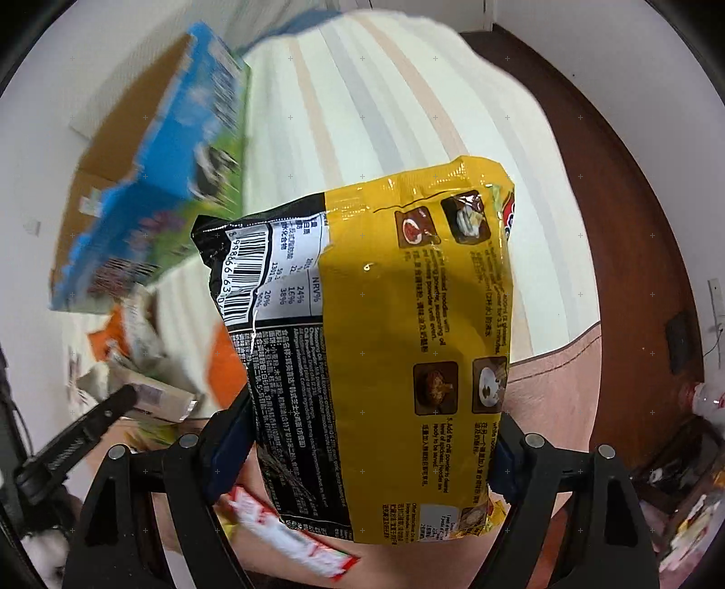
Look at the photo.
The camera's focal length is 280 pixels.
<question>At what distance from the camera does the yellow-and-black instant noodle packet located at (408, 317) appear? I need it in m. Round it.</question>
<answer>0.07 meters.</answer>
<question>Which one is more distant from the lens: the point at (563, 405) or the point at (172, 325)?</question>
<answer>The point at (172, 325).</answer>
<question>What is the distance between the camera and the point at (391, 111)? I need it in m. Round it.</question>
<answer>0.16 meters.</answer>
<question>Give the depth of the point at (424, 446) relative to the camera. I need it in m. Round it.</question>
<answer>0.07 meters.</answer>
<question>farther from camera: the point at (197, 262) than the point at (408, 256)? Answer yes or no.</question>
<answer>Yes.</answer>
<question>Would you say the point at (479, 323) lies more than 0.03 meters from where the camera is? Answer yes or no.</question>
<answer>Yes.</answer>
